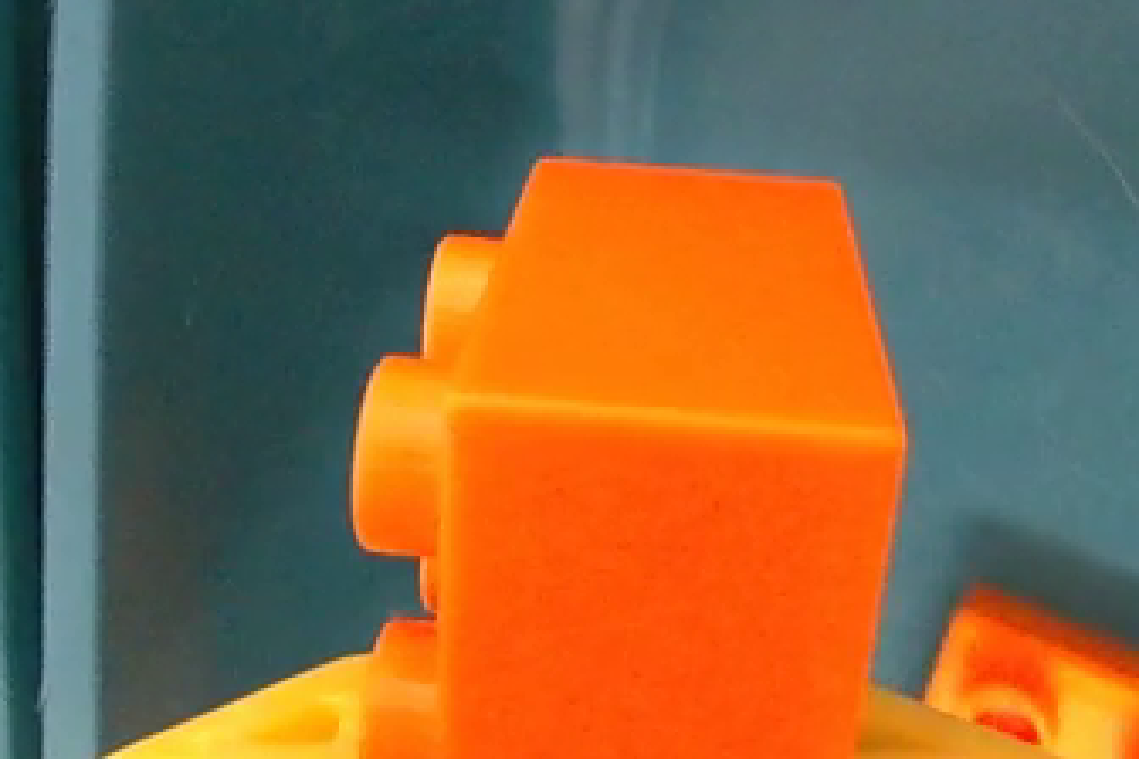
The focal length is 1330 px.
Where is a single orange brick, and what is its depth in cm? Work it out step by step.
Pixel: (659, 550)
Edges: (428, 608), (879, 608)
Size in the image = 879 - 428 = 451 px
Actual size: about 2.0 cm
Distance = focal length * actual size / size in the image = 1330 * 2.0 / 451 = 5.9 cm
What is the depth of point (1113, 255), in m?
0.130
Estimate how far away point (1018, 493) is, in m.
0.136
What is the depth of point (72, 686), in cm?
10.4
